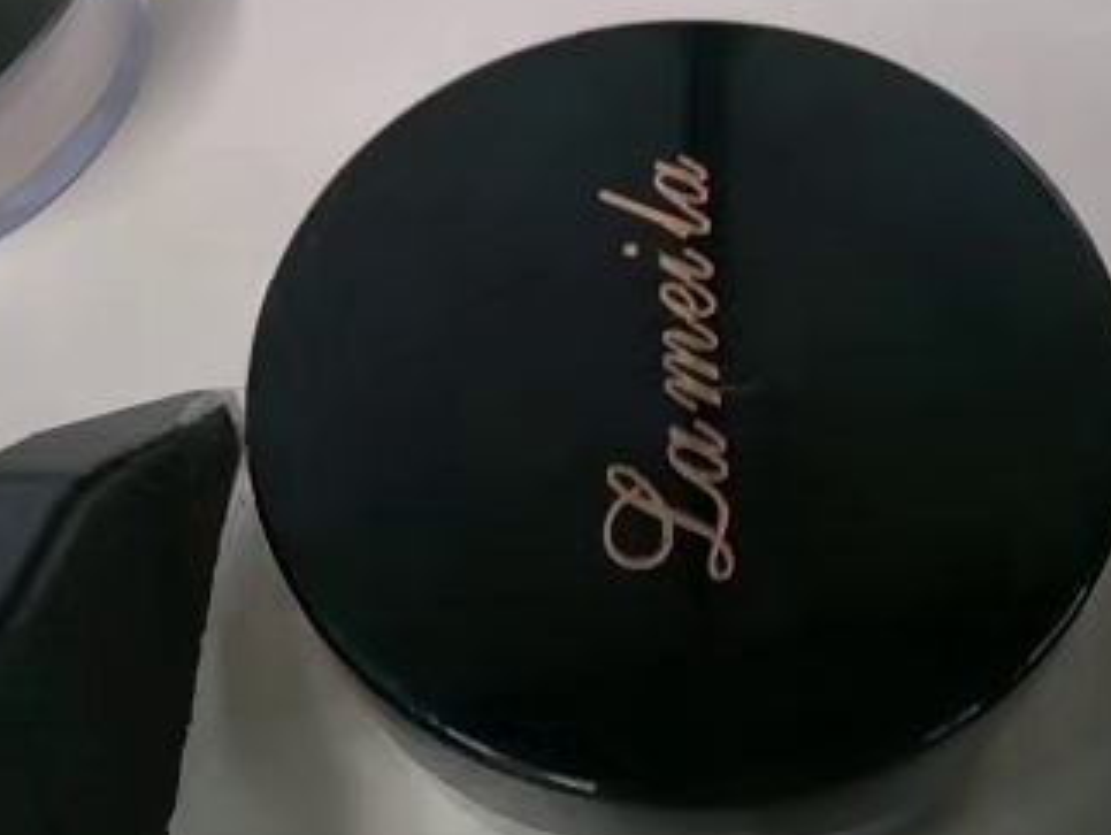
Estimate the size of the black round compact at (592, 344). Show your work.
Physical size ≈ 5.1 cm
Edge pixels: (364, 150), (1005, 695)
Size in the image = √((1005 - 364)² + (695 - 150)²) = 841 px
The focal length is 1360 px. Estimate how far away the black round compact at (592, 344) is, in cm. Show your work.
Distance from the camera = focal length × physical size / size in the image = 1360 × 5.1 / 841 = 8.2 cm
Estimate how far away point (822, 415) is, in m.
0.079
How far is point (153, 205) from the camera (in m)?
0.120
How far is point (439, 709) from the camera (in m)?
0.071
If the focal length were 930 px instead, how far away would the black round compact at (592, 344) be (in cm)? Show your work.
Distance from the camera = focal length × physical size / size in the image = 930 × 5.1 / 841 = 5.6 cm
